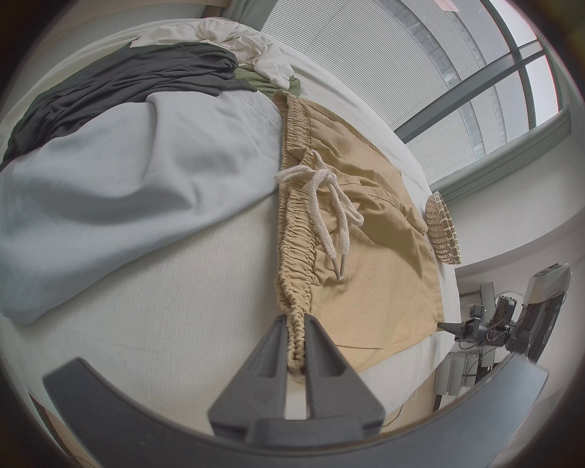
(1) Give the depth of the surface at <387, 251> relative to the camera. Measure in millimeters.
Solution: About 214 mm.
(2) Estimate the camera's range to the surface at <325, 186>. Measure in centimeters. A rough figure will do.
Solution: It's about 14 cm away.
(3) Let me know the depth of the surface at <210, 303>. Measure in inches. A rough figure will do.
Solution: The camera is 4 in from the surface at <210, 303>.
